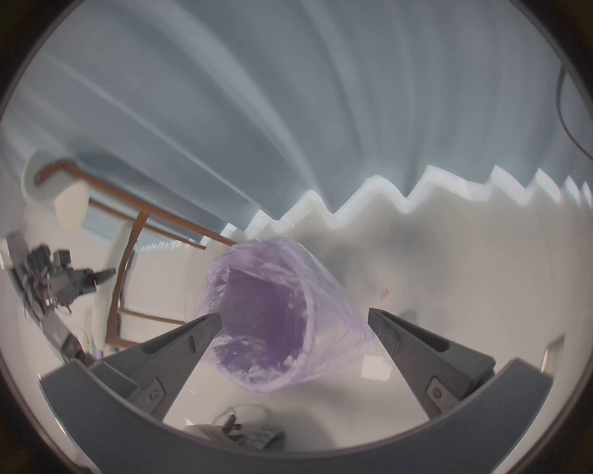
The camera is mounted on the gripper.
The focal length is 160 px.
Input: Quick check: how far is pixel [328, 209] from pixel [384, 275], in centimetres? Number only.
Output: 23.0
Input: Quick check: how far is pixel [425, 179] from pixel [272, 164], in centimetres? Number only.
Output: 42.9
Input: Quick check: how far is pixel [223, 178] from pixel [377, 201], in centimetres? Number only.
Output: 42.8
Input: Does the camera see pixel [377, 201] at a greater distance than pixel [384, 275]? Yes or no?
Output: Yes.
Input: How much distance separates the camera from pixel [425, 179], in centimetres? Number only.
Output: 35.9
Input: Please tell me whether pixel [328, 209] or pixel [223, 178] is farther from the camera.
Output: pixel [328, 209]
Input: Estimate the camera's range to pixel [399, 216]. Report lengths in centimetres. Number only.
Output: 38.8
